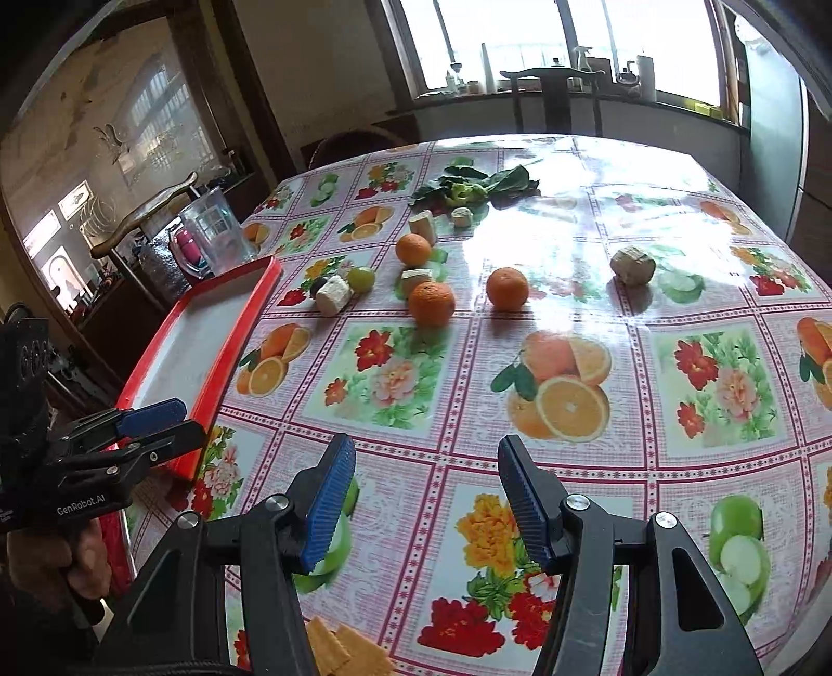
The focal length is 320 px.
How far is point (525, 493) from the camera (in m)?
0.084
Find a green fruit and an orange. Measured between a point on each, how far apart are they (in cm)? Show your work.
Green fruit: pixel (359, 277), depth ~ 30.1 cm
Orange: pixel (431, 303), depth ~ 23.3 cm
Gap across the image ~ 7.8 cm
Depth gap = 30.1 - 23.3 = 6.8 cm
Straight-line distance = sqrt(gap across the image**2 + depth gap**2) = sqrt(7.8**2 + 6.8**2) = 10.3 cm
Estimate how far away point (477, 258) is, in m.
0.304
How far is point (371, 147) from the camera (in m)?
1.509
